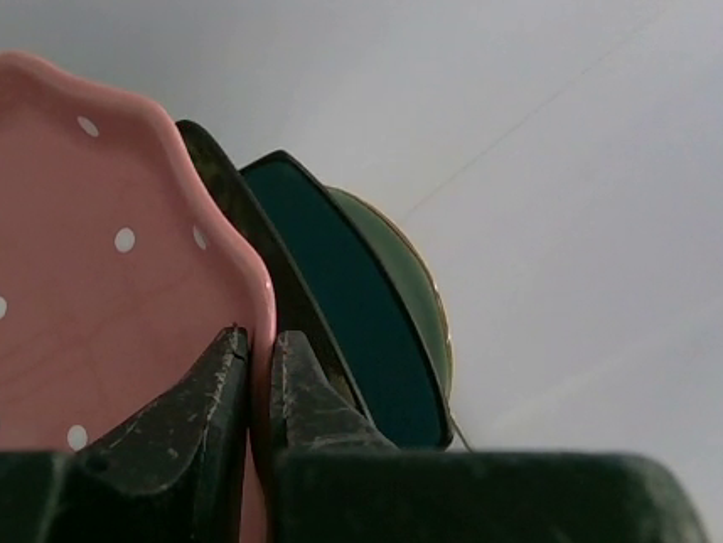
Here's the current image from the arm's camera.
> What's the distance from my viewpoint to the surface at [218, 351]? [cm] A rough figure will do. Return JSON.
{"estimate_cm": 12}
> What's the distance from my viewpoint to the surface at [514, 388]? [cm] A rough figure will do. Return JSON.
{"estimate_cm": 72}
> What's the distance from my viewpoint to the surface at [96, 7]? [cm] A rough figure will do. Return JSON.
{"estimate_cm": 25}
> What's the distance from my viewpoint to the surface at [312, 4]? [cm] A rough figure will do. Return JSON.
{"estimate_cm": 33}
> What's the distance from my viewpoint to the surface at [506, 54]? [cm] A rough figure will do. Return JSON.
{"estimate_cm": 53}
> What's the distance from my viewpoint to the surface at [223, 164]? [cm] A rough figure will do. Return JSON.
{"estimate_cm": 25}
